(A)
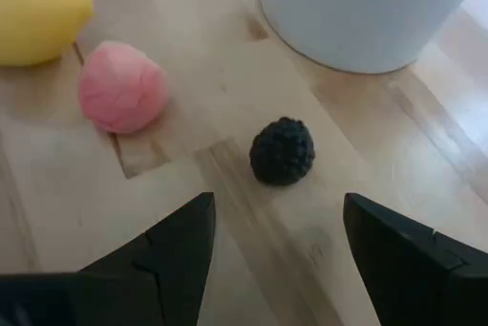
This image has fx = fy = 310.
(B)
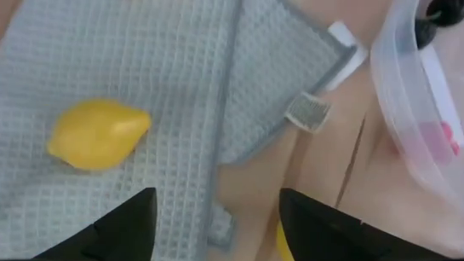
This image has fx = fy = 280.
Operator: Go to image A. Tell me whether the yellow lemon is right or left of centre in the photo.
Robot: left
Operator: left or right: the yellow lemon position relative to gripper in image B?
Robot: left
